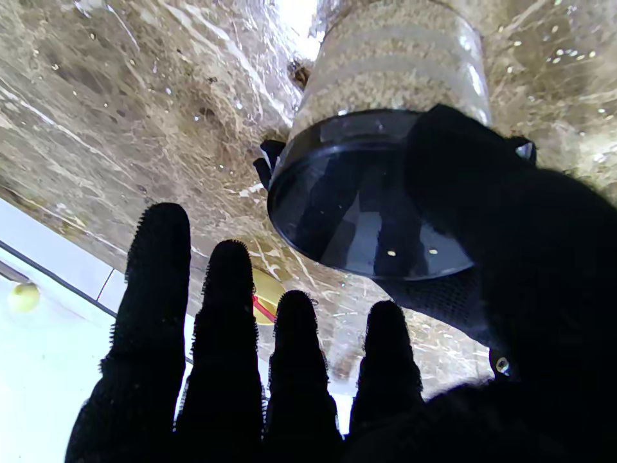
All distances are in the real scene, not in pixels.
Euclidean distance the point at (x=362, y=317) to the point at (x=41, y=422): 0.493 m
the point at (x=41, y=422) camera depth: 0.503 m
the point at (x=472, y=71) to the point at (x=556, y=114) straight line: 0.074 m
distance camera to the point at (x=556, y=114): 0.176 m
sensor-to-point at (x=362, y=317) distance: 0.454 m
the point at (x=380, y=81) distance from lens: 0.118 m
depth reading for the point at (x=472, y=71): 0.134 m
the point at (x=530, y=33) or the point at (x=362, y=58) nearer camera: The point at (x=362, y=58)
